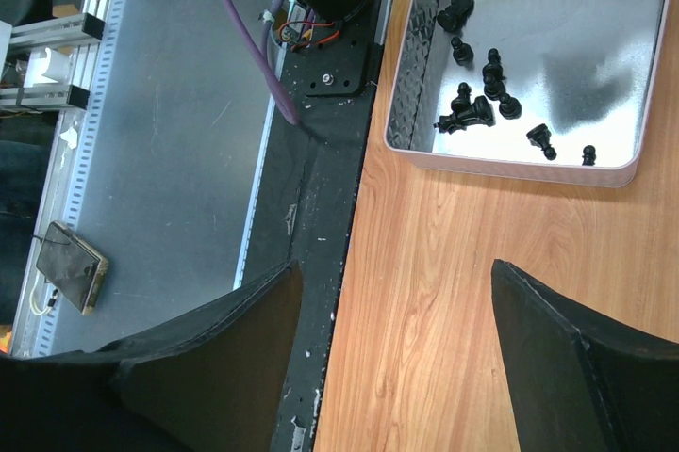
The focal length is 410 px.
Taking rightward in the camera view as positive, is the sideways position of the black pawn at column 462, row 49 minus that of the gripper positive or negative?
Positive.

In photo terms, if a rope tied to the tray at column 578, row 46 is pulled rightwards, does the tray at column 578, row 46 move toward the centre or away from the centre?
Away from the centre.

